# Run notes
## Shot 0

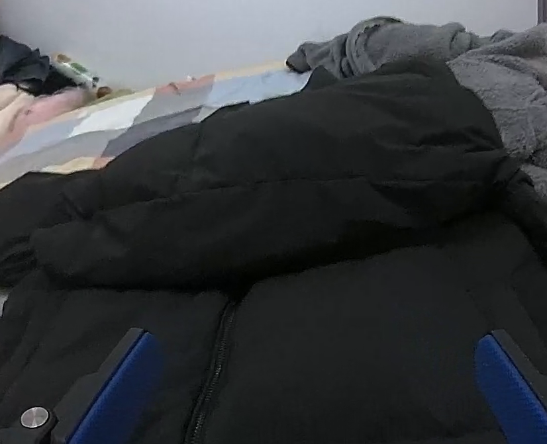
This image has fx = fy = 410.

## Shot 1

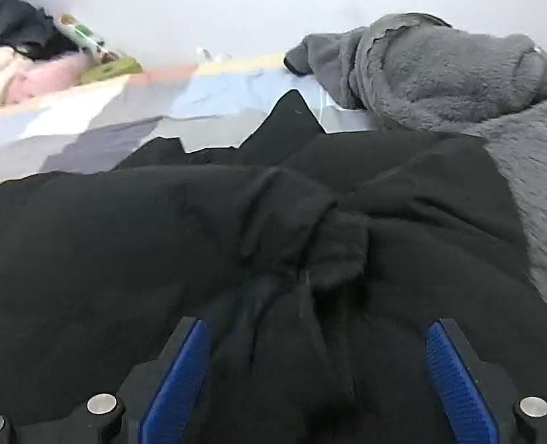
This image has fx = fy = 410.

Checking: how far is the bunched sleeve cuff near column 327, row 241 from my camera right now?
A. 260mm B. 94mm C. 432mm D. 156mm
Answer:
D
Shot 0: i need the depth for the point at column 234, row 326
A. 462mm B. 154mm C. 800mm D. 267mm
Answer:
D
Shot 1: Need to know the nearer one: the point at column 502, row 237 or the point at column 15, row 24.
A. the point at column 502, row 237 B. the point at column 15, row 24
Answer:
A
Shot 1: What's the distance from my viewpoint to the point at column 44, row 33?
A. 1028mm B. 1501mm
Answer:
B
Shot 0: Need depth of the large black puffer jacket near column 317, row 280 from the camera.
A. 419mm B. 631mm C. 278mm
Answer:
C
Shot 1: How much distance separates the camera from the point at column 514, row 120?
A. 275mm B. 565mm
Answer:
A
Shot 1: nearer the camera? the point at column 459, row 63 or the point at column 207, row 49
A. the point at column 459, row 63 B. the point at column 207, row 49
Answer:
A
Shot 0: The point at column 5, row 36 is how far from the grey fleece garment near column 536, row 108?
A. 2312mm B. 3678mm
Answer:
A
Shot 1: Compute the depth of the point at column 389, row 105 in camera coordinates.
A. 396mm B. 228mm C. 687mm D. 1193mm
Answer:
A
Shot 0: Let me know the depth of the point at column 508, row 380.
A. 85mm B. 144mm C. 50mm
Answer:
A
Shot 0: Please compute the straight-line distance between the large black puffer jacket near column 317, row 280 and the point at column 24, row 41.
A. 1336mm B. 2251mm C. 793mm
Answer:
B
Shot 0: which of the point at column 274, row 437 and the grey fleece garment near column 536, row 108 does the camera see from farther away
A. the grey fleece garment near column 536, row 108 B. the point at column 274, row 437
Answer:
A
